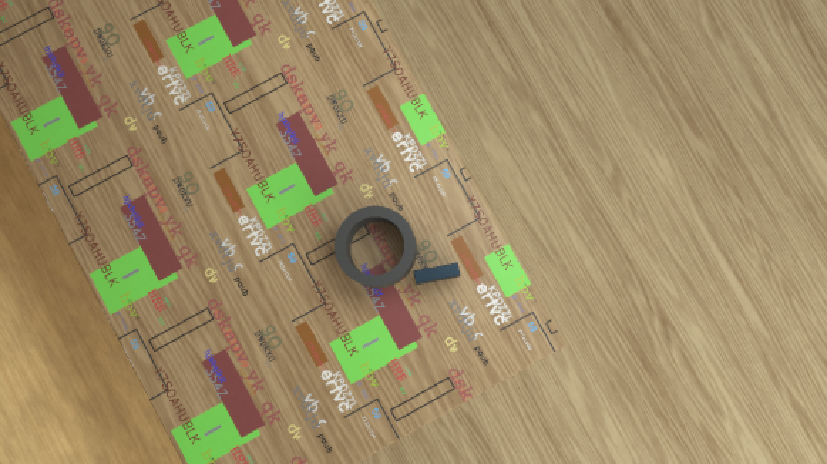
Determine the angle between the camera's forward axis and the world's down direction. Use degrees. 8
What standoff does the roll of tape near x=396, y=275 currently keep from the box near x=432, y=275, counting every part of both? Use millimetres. 6
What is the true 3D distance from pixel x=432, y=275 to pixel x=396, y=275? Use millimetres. 46
